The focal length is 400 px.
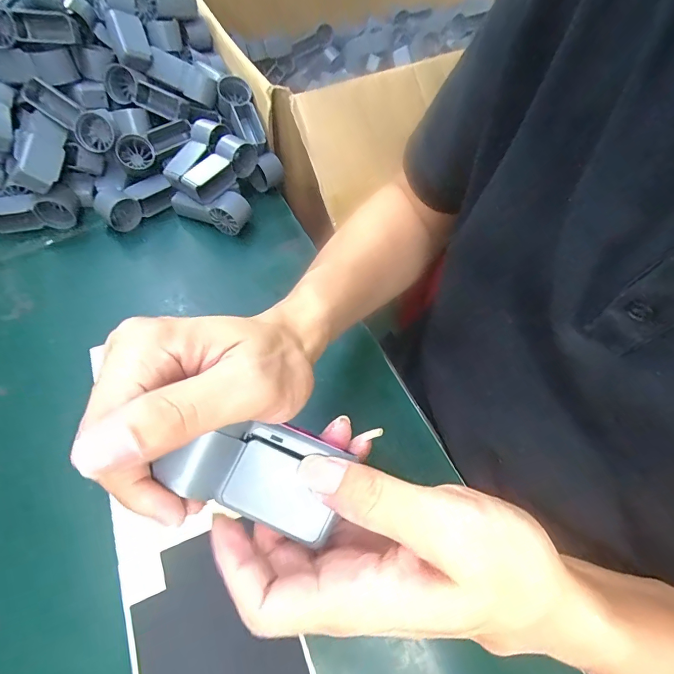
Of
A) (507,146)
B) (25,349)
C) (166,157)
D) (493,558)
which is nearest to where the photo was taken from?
(493,558)

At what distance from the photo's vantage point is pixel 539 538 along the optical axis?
0.158 metres

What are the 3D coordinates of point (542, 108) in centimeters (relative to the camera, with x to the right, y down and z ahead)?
(10.9, -12.1, 21.1)

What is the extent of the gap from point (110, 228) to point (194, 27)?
1.063ft

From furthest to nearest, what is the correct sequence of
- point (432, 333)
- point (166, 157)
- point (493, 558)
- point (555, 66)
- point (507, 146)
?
point (166, 157) > point (432, 333) > point (507, 146) > point (555, 66) > point (493, 558)

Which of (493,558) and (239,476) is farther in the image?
(239,476)

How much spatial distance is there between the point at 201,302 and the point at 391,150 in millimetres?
295

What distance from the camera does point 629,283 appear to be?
19.5cm

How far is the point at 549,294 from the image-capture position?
0.246 meters

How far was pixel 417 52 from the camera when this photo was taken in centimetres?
81.1

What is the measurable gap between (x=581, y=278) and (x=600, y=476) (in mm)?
151

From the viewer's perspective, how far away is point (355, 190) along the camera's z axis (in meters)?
0.493

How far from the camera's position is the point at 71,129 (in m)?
0.456

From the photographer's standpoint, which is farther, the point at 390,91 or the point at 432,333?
the point at 390,91

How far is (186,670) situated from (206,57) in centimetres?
68.4

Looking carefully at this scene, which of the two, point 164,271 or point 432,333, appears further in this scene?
point 164,271

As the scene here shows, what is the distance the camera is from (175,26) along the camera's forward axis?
20.58 inches

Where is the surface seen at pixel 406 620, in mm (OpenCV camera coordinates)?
(26, 103, 145)

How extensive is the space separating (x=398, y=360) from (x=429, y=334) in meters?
0.072

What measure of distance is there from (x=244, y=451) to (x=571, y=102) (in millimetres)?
233

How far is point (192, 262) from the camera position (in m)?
0.437

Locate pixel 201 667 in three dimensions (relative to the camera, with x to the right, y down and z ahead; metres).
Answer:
(-0.091, 0.222, 0.267)

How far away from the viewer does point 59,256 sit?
1.463 feet
